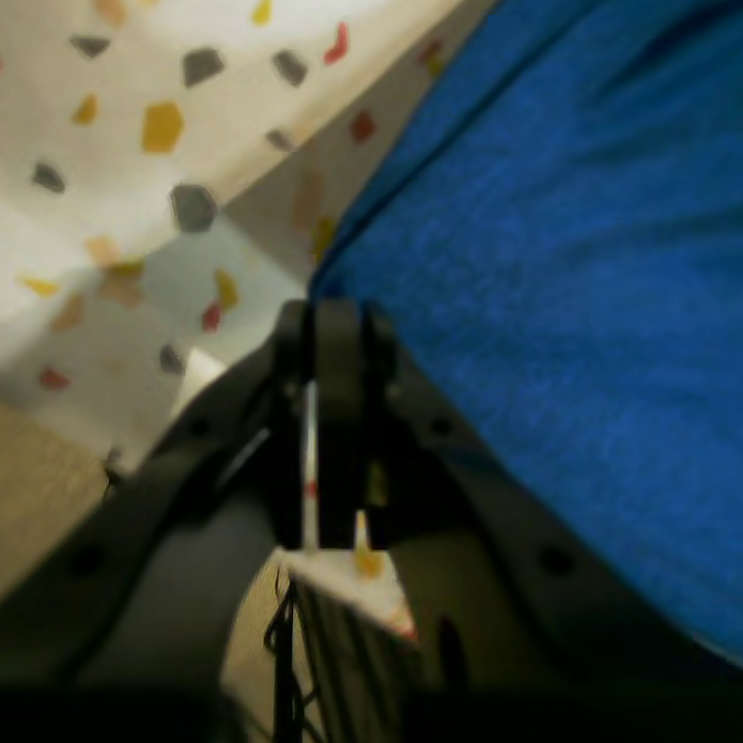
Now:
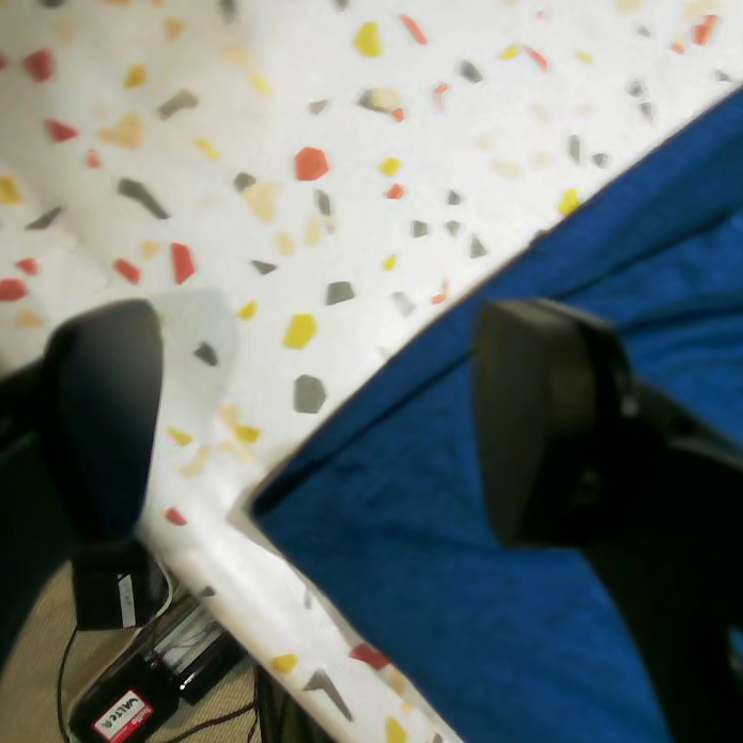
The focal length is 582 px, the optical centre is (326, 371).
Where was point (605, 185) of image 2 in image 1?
out of view
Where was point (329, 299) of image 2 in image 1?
[189, 77]
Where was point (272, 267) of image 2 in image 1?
[102, 44]
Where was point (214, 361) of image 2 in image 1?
[60, 187]
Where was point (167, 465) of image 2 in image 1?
[33, 324]
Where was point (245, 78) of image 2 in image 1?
out of view
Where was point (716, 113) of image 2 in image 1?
out of view
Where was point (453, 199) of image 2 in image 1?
out of view
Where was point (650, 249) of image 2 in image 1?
out of view
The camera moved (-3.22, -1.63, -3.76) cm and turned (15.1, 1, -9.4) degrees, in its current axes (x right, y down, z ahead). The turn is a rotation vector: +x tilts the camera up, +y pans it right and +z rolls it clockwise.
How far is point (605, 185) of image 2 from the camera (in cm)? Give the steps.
Match in image 1: out of view, so can't triangulate
Depth by eye ≈ 23.6 cm
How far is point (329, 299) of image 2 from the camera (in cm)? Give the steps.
Match in image 1: (189, 77)
Lens distortion: small
With the camera's turn undone = (189, 77) rotated by (-15.1, -1, 9.4) degrees = (225, 232)
Shift in x = 225 − 329 = -104 px
Pixels from centre = 225 − 326 = -101 px
Depth = (focal length × move right − pixels from centre × move ahead) ÷ shift = (582 × (-3.22) − (-101) × (-3.76)) ÷ (-104) = (-1874.04 − 379.76) ÷ (-104) = -2253.8 ÷ (-104) = 21.7 cm
